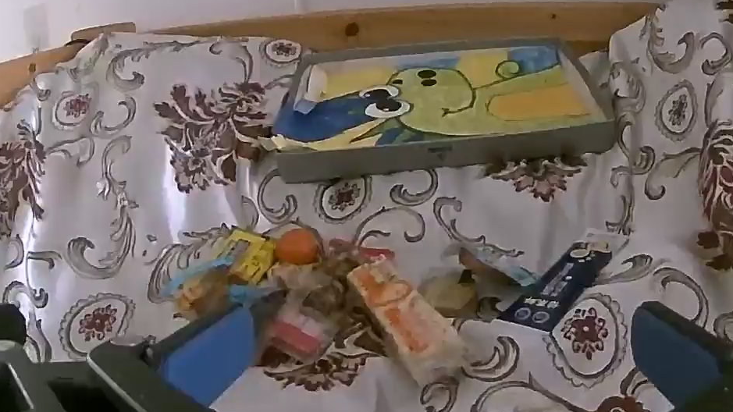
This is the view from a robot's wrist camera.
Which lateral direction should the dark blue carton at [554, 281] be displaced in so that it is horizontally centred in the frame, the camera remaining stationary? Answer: Left.
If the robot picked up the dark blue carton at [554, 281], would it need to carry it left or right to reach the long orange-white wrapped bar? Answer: Left.
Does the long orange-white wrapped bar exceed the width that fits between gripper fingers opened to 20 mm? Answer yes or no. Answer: Yes.
